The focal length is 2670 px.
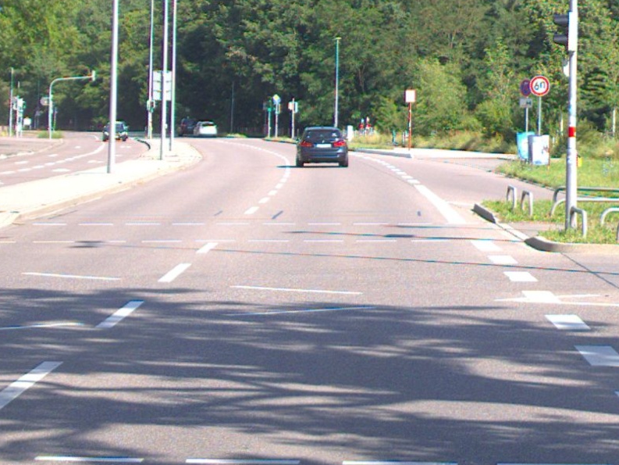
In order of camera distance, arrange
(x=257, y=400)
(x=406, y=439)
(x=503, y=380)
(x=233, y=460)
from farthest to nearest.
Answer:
1. (x=503, y=380)
2. (x=257, y=400)
3. (x=406, y=439)
4. (x=233, y=460)

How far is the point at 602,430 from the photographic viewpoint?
13.6 metres

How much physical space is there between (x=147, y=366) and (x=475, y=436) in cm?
395

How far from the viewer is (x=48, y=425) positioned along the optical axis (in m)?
13.5

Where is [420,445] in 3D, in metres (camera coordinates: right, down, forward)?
(0.53, 1.00, 12.75)

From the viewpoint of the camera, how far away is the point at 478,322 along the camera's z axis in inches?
810

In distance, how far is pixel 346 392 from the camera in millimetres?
15322

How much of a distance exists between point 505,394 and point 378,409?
1.17 metres

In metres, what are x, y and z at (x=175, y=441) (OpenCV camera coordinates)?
(-0.64, 0.98, 12.75)

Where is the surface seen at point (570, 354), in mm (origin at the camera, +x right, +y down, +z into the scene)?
(1724, 801, 17684)

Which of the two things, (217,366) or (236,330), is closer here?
(217,366)

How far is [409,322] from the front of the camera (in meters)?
20.6

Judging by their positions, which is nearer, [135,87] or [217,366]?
[217,366]

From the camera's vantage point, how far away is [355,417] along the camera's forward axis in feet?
46.2

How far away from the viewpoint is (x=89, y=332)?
758 inches

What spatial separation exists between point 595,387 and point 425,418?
7.03ft

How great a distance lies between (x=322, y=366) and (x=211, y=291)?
7378 millimetres

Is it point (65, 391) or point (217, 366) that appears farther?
point (217, 366)

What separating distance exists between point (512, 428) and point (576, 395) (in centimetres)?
189

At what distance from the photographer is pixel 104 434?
13.0 meters

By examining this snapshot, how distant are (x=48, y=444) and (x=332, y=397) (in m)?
2.69

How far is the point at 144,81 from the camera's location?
74.7m

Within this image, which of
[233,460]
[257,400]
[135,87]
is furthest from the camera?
[135,87]
